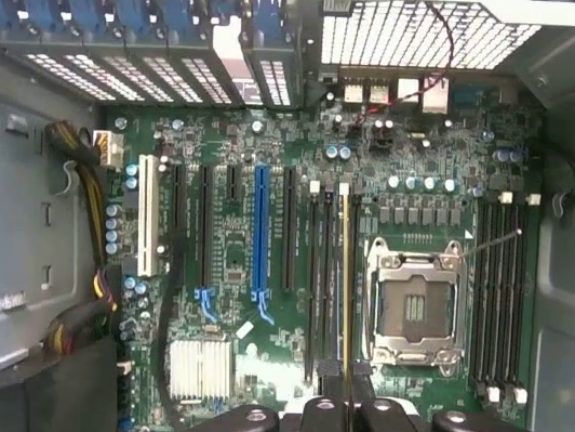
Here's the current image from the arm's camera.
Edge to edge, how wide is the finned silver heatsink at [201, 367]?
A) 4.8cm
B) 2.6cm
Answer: A
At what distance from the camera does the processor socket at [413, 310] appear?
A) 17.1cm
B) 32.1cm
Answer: B
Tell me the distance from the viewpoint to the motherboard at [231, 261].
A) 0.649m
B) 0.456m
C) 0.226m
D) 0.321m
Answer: D
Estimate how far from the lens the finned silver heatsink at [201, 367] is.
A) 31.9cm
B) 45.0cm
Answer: A
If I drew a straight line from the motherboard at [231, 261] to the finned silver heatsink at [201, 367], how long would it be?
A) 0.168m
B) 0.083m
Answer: B
